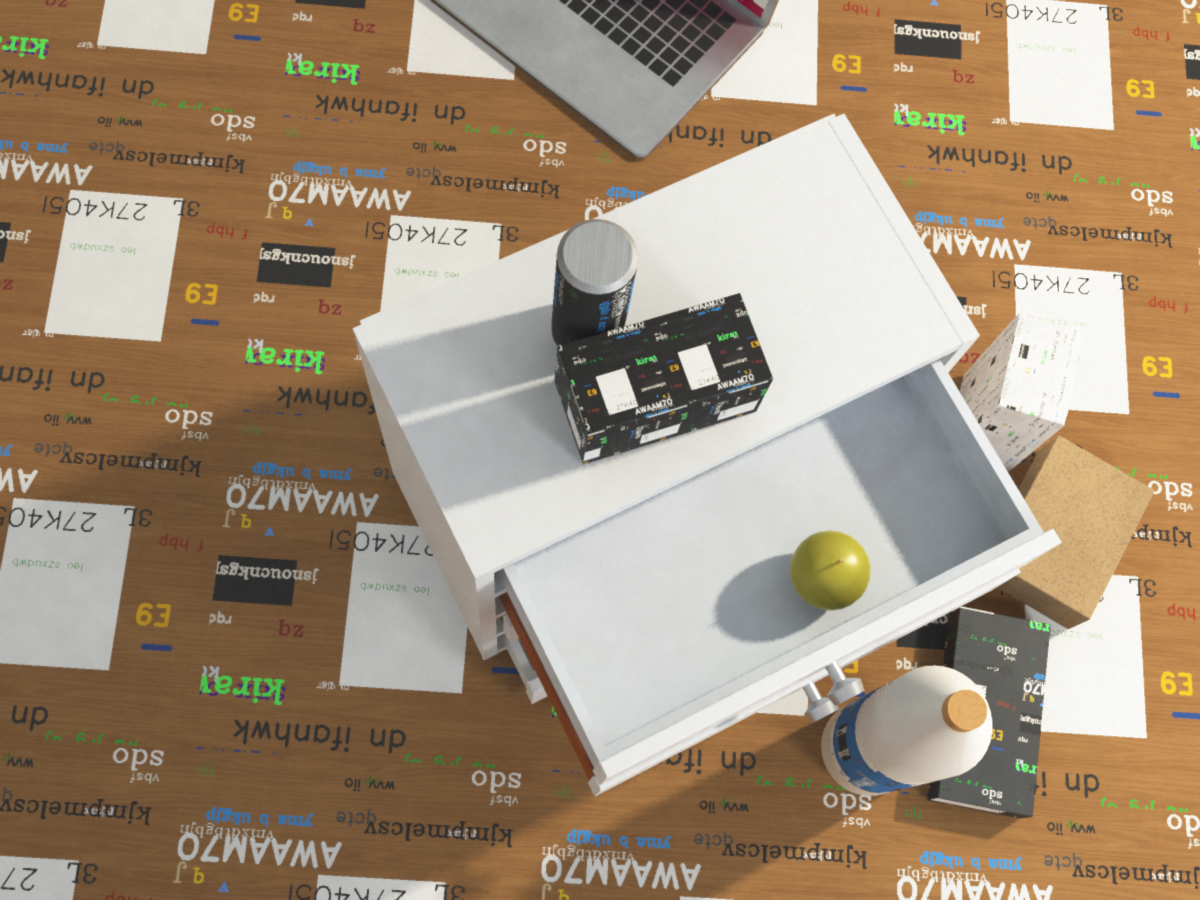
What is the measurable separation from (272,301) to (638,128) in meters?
0.424

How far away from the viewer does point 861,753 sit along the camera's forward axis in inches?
47.77

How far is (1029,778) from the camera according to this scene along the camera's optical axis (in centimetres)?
132.3

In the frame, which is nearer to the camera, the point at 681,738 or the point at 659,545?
the point at 681,738

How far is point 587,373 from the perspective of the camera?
0.967 metres

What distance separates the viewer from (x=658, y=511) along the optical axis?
1.109m

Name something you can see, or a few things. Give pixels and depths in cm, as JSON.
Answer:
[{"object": "bottle", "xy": [908, 732], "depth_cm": 110.8}, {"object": "can", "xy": [592, 280], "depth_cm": 92.0}]

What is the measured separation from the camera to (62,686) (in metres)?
1.328

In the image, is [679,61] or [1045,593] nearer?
[1045,593]

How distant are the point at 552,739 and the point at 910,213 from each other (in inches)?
26.31

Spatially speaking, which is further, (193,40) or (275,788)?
(193,40)

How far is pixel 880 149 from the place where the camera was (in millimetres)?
1544

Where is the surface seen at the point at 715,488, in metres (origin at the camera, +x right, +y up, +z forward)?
(0.090, -0.030, 1.117)

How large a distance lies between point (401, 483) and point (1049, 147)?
0.793m

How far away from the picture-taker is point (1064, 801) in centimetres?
135.4

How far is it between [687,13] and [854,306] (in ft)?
2.038

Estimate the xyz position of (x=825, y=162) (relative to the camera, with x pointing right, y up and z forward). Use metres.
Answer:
(0.174, 0.222, 1.106)

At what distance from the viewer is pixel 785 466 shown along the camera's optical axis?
1.126m
